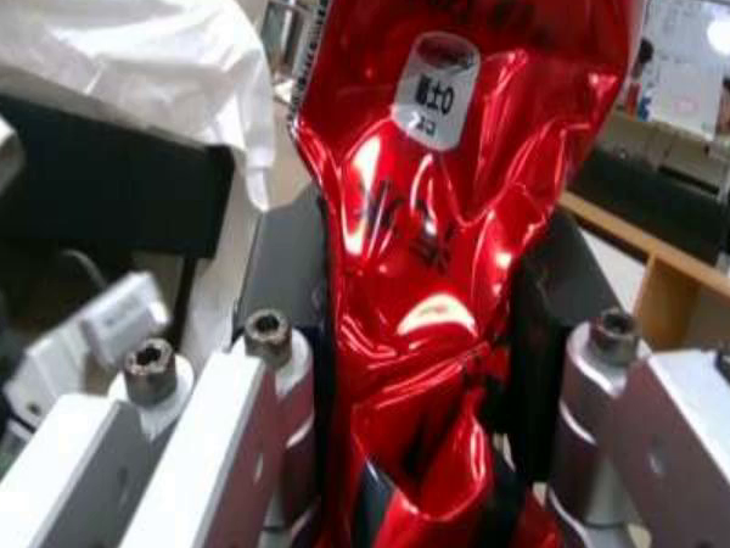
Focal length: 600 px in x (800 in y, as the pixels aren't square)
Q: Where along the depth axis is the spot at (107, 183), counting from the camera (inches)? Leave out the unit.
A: 36.5
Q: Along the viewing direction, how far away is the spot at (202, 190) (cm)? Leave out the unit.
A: 100.4
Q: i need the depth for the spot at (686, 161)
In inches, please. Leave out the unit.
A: 119.4
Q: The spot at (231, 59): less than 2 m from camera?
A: yes
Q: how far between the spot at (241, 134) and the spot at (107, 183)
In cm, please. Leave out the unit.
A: 21.9
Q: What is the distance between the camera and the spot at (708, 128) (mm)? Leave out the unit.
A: 2908
